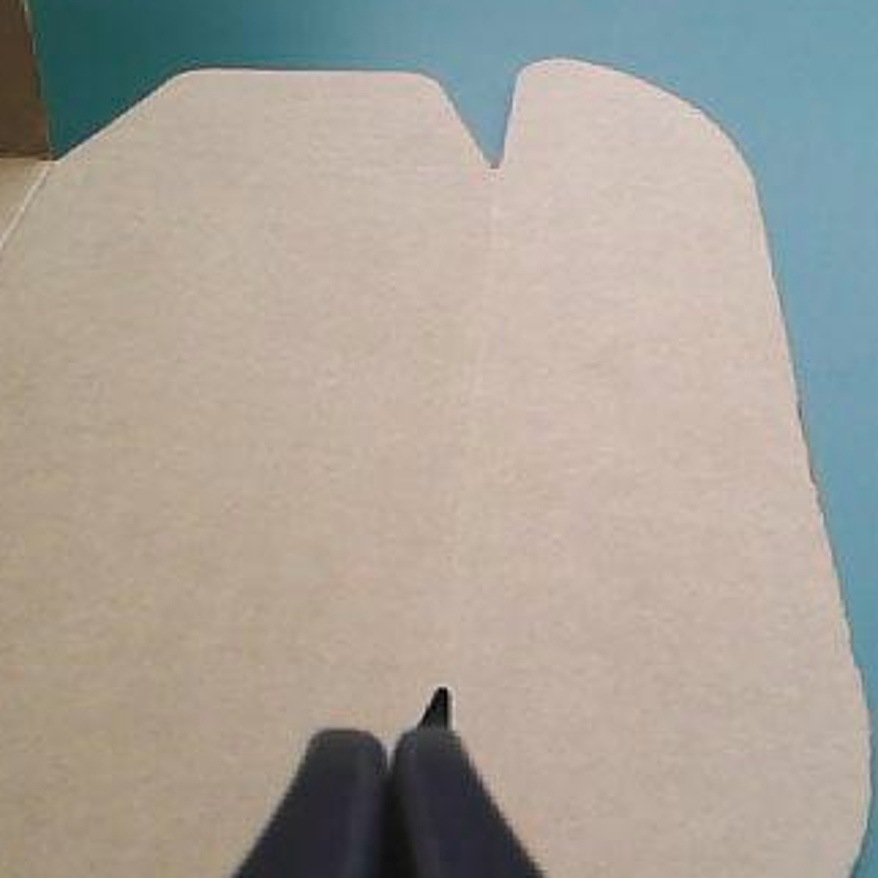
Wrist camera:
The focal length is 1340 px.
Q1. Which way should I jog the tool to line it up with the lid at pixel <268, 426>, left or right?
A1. Left.

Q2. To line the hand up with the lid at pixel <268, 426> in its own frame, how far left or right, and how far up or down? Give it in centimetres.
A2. Move 3.3 centimetres left and 5.9 centimetres down.

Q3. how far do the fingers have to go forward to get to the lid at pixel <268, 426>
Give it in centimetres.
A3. It's 28.4 centimetres.

